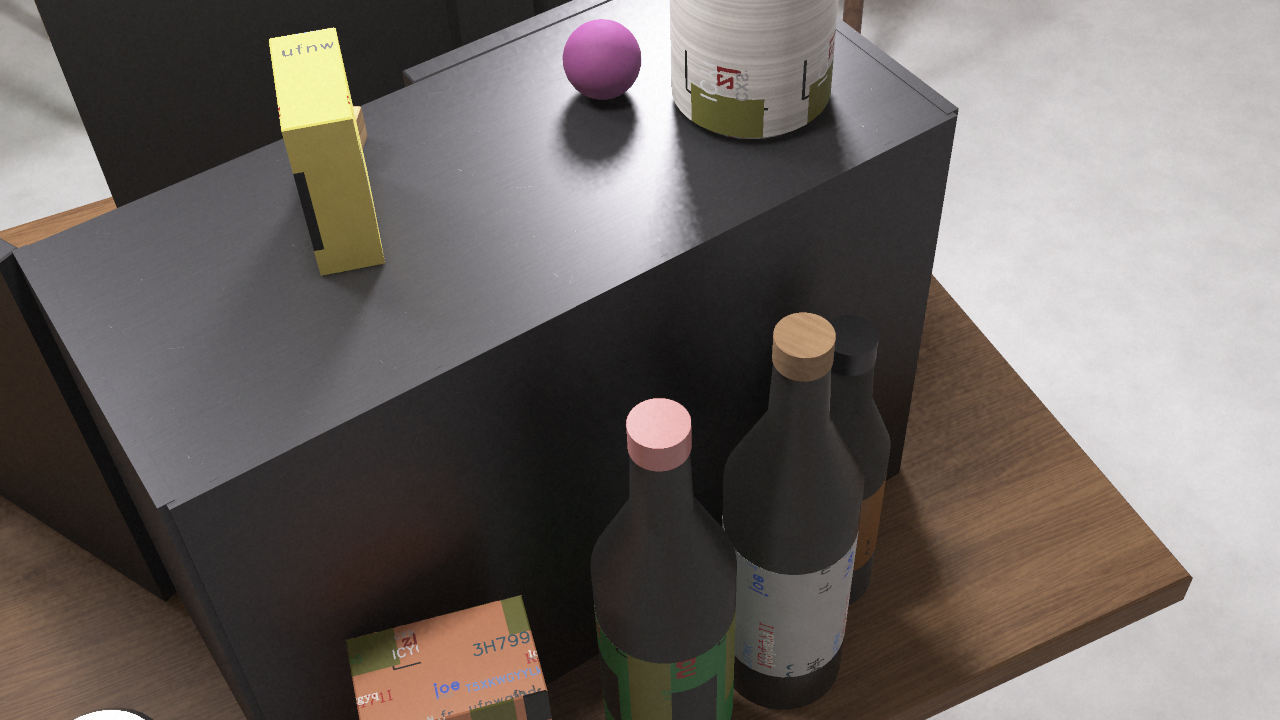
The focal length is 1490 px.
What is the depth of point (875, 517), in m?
0.908
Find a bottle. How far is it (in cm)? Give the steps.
Pixel: (664, 584)
Endpoints: (591, 559), (736, 559)
Apparent span = 736 - 591 = 145 px
Real span ~ 7.4 cm
Depth = focal length * real span / apparent span = 1490 * 7.4 / 145 = 76.0 cm
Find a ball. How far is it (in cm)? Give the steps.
Pixel: (602, 59)
Endpoints: (602, 19), (602, 99)
Apparent span = 99 - 19 = 80 px
Real span ~ 4.2 cm
Depth = focal length * real span / apparent span = 1490 * 4.2 / 80 = 78.2 cm
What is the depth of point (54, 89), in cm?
239.4
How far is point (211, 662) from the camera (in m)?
0.953
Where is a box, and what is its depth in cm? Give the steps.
Pixel: (325, 150)
Endpoints: (298, 34), (350, 269)
Apparent span = sqrt((350 - 298)**2 + (269 - 34)**2) = 241 px
Real span ~ 11.5 cm
Depth = focal length * real span / apparent span = 1490 * 11.5 / 241 = 71.1 cm
